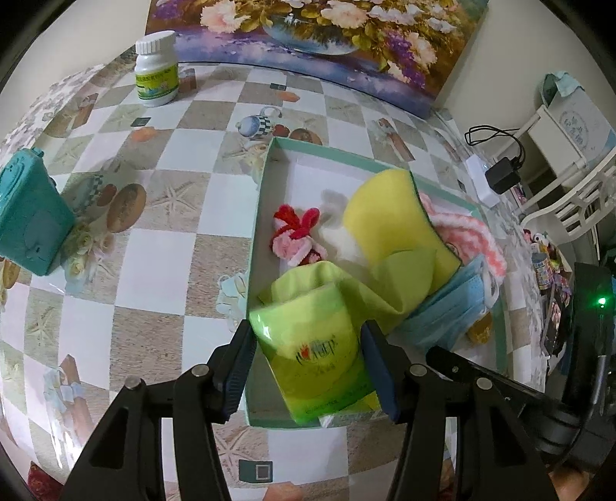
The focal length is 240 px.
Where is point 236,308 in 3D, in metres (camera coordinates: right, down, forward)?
(-0.051, 0.032, 0.165)

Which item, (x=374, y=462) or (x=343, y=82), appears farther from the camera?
(x=343, y=82)

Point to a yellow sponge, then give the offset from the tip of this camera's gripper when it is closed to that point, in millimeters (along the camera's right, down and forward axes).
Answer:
[392, 219], offset (60, -66, 26)

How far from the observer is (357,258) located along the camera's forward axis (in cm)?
20.6

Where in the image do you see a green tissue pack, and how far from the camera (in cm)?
(319, 347), 10.5 cm

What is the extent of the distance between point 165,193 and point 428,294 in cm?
23.3

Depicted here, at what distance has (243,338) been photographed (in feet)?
0.325

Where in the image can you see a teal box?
(30, 215)

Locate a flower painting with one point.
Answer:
[327, 34]

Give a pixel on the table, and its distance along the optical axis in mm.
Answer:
[161,239], 165 mm

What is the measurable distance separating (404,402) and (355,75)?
47.5 cm

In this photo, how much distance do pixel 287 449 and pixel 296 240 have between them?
155 millimetres

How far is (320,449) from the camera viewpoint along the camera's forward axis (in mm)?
138

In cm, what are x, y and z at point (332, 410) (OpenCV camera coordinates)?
(1.3, 7.4, 10.4)

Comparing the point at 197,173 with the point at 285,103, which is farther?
the point at 285,103

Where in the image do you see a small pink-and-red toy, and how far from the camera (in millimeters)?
(296, 235), 170 millimeters

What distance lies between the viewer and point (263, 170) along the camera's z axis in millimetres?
175

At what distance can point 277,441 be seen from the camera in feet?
0.439

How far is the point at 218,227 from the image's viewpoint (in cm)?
18.3

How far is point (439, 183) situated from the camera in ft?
1.000

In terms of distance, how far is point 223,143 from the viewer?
21.6 centimetres

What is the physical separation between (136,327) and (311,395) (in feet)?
0.433

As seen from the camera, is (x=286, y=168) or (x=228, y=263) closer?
(x=228, y=263)
